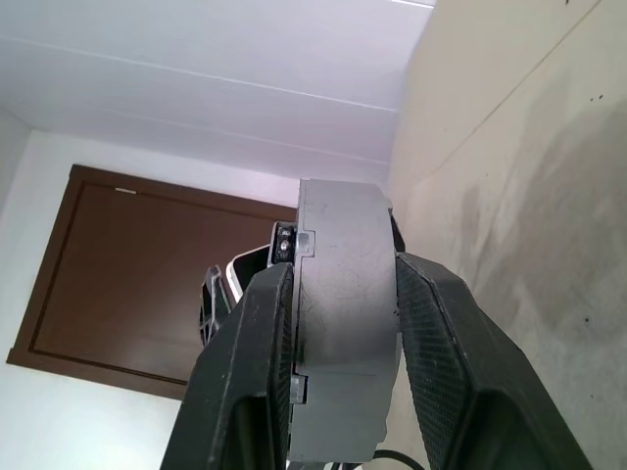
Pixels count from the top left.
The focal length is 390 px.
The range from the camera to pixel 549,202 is 20.4 centimetres.
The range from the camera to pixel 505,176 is 26.3 centimetres.
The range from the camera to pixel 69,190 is 134.4 centimetres.
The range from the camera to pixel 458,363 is 6.2 centimetres.
